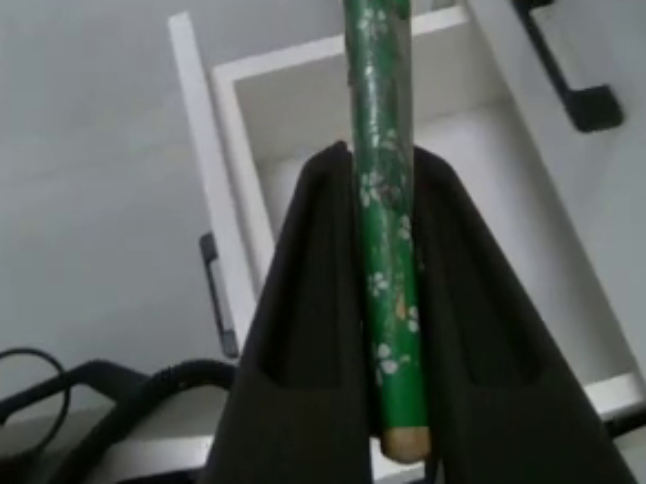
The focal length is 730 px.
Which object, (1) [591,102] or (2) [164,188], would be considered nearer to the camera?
(1) [591,102]

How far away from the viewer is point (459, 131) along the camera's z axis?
665 mm

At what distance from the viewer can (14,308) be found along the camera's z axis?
3.435 ft

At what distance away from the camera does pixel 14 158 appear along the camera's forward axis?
113.9 cm

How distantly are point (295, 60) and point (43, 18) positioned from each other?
859 mm

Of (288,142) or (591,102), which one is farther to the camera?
(288,142)

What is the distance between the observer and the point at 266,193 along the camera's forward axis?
66.4cm

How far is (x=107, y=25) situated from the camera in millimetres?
1209

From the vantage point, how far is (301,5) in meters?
1.169

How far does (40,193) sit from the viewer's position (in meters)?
1.109

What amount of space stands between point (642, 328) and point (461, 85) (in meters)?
0.313

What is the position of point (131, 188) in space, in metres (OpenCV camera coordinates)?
(-0.289, -0.080, 1.089)

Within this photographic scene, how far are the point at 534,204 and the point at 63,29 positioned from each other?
921mm

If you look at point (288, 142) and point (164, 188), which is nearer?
point (288, 142)

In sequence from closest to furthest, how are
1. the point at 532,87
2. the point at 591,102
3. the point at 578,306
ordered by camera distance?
the point at 591,102 → the point at 532,87 → the point at 578,306

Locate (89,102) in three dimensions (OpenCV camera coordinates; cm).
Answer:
(-37.8, -22.5, 115.7)

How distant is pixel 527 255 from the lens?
0.621 m

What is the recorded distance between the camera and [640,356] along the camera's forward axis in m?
0.403

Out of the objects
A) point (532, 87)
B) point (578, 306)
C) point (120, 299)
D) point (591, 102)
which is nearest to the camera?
point (591, 102)

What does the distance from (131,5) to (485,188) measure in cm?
82.4

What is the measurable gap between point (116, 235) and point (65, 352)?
0.178m

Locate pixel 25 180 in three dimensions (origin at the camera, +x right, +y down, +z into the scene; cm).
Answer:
(-46.3, -9.7, 112.1)

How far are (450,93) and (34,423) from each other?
52.1 cm
